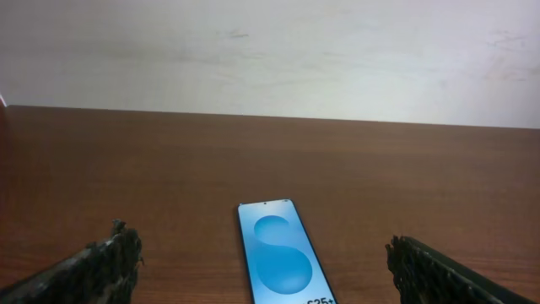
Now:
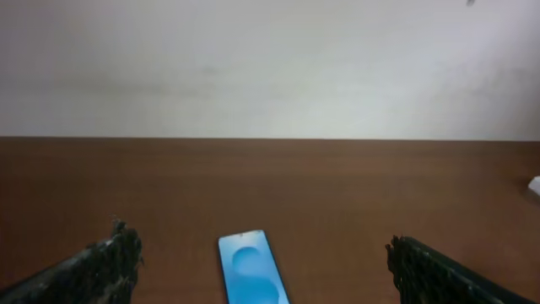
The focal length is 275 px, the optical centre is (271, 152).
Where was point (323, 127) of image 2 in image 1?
[353, 106]
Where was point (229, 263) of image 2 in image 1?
[250, 230]
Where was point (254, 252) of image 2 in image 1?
[281, 220]
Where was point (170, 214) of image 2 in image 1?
[182, 180]
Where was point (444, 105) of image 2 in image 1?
[491, 83]
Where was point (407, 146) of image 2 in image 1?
[447, 129]
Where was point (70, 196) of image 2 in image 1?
[75, 159]
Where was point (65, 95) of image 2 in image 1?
[79, 61]
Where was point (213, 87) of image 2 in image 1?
[234, 55]
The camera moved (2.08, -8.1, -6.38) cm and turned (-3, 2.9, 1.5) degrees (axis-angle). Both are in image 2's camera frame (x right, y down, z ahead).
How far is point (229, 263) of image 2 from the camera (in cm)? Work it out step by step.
Same point in image 1: (250, 230)
Lens distortion: small
Corrected for the turn = (250, 230) rotated by (3, -2.9, -1.5) degrees = (238, 216)
Shift in y = 216 - 263 = -47 px
Pixels from centre = 216 - 152 = 64 px
Depth = (focal length * move down - pixels from centre * move ahead) / shift = (275 * (-8.1) - 64 * (-6.38)) / (-47) = (-2227.5 - (-408.32)) / (-47) = -1819.18 / (-47) = 38.7 cm
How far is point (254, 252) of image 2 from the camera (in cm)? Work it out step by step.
Same point in image 1: (281, 220)
Lens distortion: small
Corrected for the turn = (281, 220) rotated by (3, -2.9, -1.5) degrees = (269, 205)
Shift in y = 205 - 252 = -47 px
Pixels from centre = 205 - 152 = 53 px
Depth = (focal length * move down - pixels from centre * move ahead) / shift = (275 * (-8.1) - 53 * (-6.38)) / (-47) = (-2227.5 - (-338.14)) / (-47) = -1889.36 / (-47) = 40.2 cm
